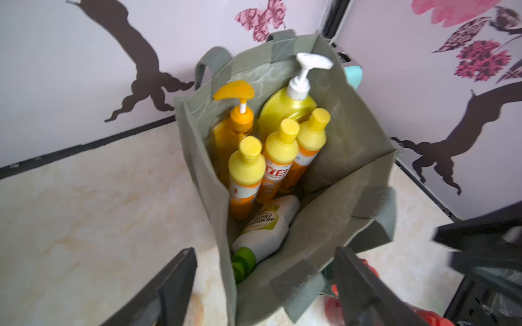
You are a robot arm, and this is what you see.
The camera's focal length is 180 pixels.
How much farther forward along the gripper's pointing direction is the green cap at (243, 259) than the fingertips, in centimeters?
9.7 centimeters.
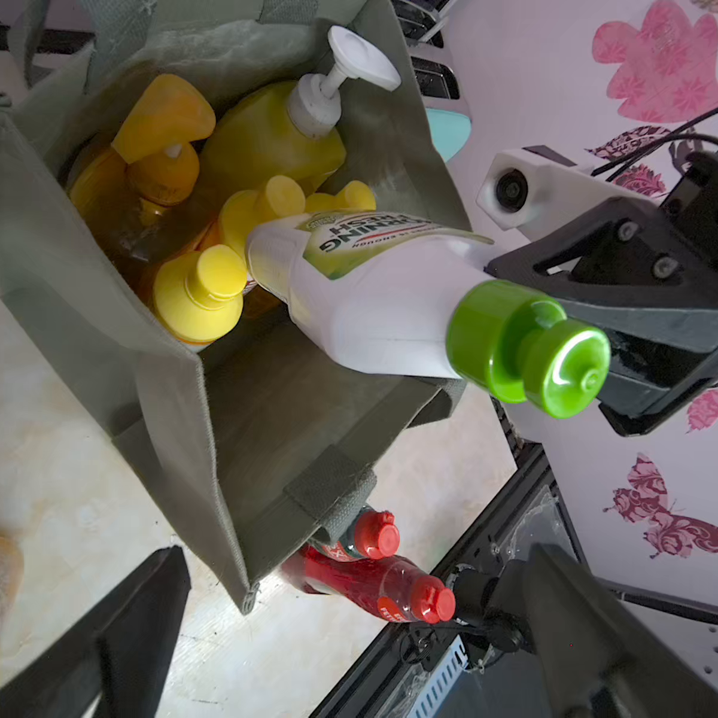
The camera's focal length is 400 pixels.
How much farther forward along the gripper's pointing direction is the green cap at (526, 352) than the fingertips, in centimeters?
3.2 centimeters.
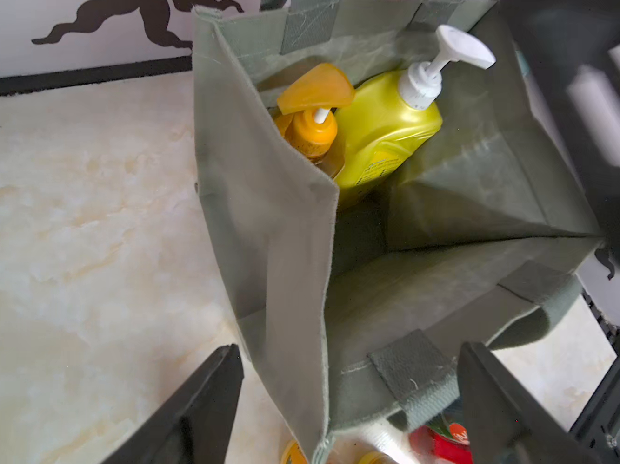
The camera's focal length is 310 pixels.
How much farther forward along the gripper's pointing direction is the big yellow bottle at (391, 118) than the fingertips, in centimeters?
22.0 centimeters.
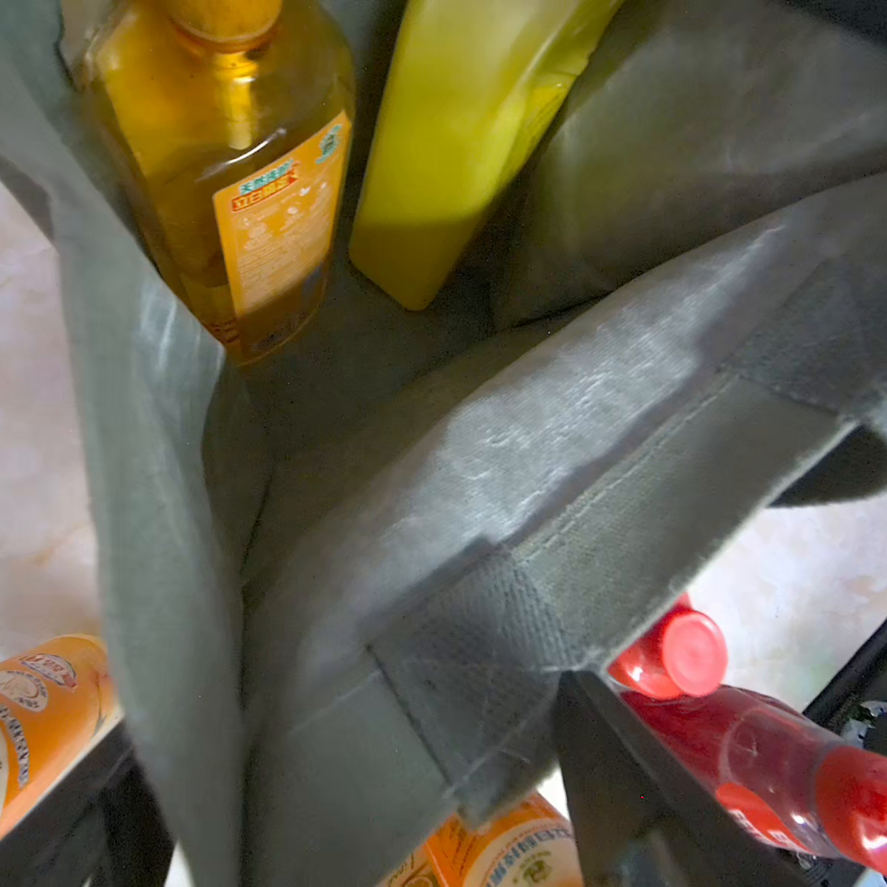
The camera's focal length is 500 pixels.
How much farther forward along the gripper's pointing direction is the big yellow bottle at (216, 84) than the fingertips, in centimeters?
11.9 centimeters.
